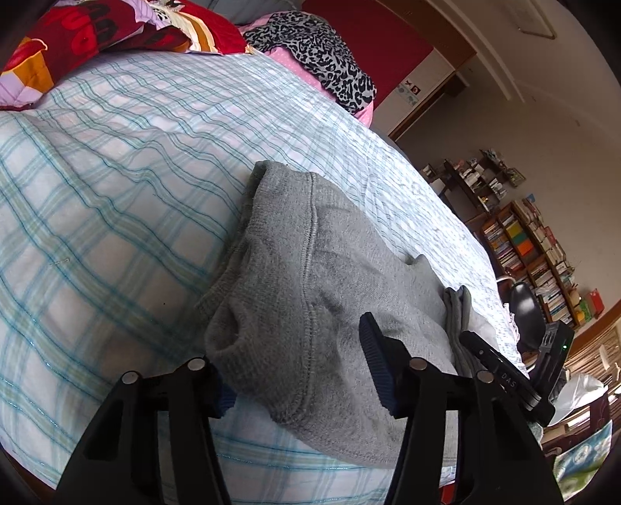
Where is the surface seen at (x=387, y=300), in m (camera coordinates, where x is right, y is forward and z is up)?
(0.057, 0.160, -0.031)

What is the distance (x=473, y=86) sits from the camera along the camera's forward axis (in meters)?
3.299

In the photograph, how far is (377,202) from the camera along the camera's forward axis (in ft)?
1.288

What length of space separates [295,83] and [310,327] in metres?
0.633

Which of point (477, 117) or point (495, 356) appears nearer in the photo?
point (495, 356)

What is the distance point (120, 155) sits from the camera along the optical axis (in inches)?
4.44

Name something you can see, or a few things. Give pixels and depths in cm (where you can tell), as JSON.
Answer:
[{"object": "gray pants", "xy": [318, 280], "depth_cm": 12.7}, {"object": "bed", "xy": [97, 194]}]

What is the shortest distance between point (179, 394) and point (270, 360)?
0.120 feet

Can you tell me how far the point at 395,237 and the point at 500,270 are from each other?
253.8cm

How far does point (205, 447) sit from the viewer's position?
0.131 feet

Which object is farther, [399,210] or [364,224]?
[399,210]

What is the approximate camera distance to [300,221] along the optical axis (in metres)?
0.139

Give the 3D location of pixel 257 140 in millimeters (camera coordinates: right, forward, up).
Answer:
(-56, 244, 130)

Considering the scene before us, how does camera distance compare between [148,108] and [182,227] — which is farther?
[148,108]

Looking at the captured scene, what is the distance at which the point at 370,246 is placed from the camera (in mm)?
196

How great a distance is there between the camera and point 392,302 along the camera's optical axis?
0.536 feet

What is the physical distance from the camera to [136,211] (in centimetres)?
9.9

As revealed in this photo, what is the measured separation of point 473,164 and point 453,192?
61.4 centimetres
